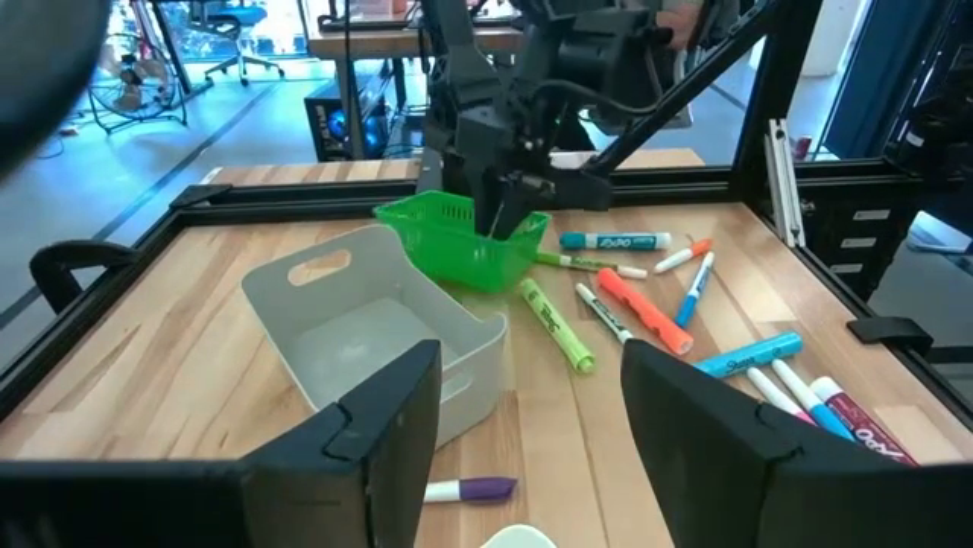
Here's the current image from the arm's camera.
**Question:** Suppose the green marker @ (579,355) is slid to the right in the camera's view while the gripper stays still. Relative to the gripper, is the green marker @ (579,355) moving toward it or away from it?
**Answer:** Away from it

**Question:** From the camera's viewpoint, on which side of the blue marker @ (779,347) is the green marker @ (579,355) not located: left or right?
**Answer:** Right

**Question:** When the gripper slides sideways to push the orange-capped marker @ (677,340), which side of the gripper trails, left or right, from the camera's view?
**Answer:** Left

